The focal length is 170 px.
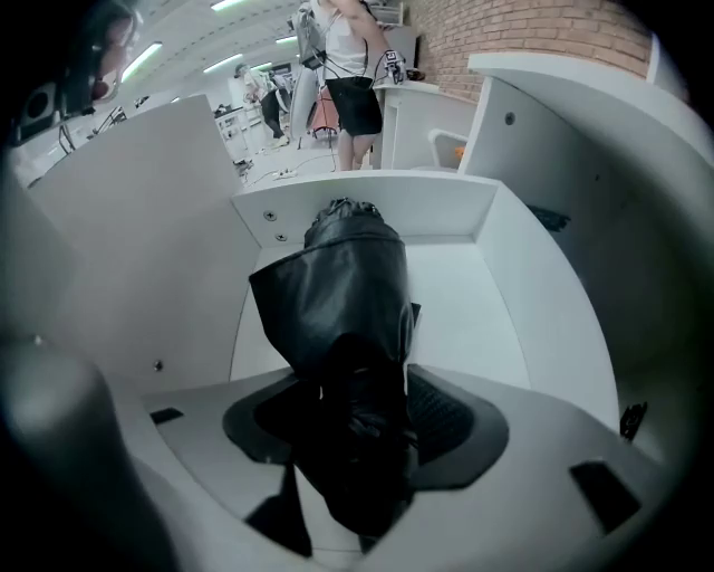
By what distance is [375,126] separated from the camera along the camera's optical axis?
0.75m

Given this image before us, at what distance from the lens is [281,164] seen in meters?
1.80

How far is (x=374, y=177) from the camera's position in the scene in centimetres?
14.0

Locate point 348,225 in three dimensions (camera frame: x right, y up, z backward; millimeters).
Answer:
(-9, 41, -113)

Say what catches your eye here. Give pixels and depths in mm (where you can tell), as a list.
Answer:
- glossy black folded fabric umbrella [341, 301]
- box-shaped drawer [495, 317]: 148 mm

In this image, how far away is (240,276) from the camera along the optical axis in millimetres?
160

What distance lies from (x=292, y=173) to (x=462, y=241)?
1993 millimetres

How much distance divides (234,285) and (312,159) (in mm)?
2337

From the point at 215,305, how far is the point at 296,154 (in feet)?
8.94

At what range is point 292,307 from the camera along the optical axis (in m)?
0.08

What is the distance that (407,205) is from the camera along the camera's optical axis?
166mm

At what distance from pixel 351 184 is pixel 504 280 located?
0.19 metres

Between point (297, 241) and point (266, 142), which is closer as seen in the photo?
point (297, 241)

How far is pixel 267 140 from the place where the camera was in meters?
2.53

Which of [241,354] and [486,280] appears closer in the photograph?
[241,354]

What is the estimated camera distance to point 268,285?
0.276ft

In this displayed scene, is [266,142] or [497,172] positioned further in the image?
[266,142]

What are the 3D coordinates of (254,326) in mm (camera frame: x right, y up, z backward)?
(-107, -43, -152)
